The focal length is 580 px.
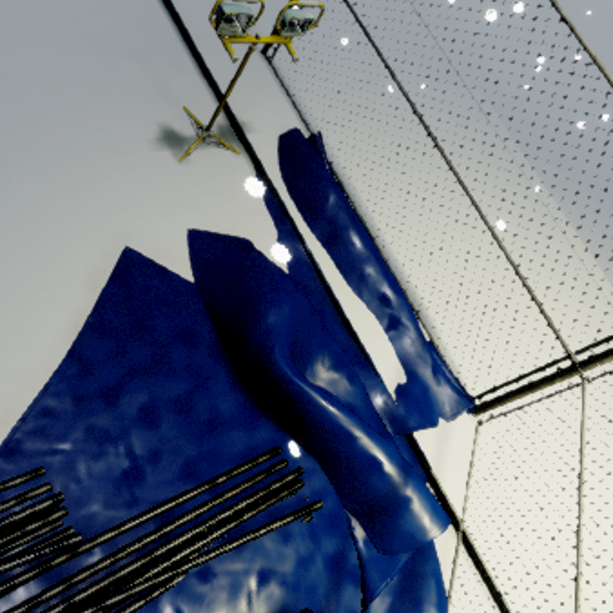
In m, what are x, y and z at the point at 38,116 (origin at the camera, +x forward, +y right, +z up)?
(5.61, -2.61, 1.84)

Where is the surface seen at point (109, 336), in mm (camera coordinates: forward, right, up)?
(4915, -1689, -262)

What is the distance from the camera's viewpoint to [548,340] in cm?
793

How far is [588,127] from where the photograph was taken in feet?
41.3

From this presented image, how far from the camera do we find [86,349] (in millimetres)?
4765

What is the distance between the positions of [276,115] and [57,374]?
4.23m

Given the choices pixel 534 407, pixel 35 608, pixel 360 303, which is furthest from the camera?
pixel 534 407

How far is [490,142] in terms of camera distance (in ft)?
31.4

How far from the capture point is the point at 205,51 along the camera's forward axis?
278 inches

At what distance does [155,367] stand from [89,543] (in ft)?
4.94

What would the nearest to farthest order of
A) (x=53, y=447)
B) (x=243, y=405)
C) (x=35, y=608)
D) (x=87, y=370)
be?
(x=35, y=608) < (x=53, y=447) < (x=87, y=370) < (x=243, y=405)

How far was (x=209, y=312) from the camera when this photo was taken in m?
5.53

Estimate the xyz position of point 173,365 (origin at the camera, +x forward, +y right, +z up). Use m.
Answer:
(5.10, -1.19, -0.53)

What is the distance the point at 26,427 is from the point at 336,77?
6208 millimetres

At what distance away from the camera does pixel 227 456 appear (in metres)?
4.96

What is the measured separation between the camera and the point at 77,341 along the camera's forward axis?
475 centimetres

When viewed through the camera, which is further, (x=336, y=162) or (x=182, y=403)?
(x=336, y=162)

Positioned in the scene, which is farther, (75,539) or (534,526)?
(534,526)

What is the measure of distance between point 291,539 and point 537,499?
125 inches

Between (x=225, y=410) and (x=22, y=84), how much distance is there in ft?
12.4

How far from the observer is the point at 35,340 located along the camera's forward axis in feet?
15.2

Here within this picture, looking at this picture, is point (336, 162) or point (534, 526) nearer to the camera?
point (534, 526)

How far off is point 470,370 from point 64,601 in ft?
15.9
